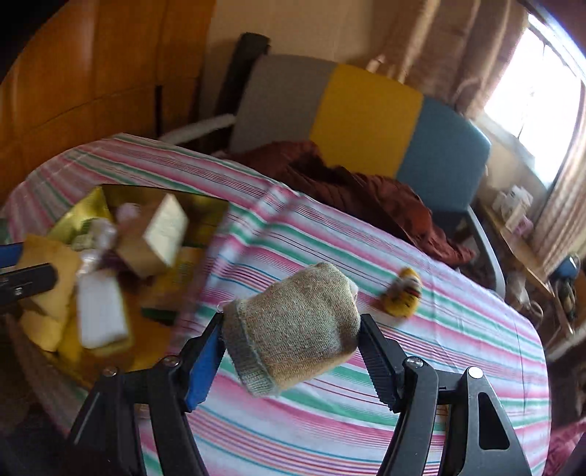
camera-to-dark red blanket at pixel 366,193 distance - 19.6 in
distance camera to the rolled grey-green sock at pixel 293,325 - 3.8 in
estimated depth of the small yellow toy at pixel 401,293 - 10.8 in
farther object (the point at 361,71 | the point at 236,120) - the point at 236,120
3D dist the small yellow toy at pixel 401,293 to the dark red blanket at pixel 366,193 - 11.7 in
